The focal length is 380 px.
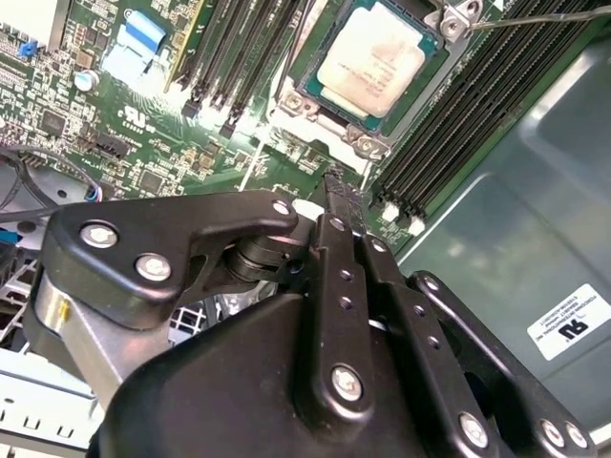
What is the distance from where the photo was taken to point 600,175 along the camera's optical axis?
15.9cm

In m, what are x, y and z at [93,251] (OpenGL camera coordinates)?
(-0.037, -0.004, -0.066)

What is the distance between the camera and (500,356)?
99mm

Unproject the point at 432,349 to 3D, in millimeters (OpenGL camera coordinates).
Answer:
(28, -26, -81)

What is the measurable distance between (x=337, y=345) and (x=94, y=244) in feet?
0.16

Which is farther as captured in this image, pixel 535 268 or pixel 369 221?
pixel 369 221

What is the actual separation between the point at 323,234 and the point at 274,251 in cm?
1.5

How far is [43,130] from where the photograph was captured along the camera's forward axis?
8.17 inches

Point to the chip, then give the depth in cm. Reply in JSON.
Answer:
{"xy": [370, 60], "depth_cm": 18.4}

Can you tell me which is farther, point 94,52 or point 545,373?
point 94,52

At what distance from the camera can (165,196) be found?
23.3 cm

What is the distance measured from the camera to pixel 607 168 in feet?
0.52

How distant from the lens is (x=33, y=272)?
0.773ft

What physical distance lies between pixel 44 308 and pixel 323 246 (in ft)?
0.21

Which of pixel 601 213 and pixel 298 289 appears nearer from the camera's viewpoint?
pixel 298 289

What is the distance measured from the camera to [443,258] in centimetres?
22.2

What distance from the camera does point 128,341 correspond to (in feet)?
0.22

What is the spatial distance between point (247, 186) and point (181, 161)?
0.04 meters

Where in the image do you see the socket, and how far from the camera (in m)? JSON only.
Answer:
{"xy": [363, 142], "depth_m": 0.212}
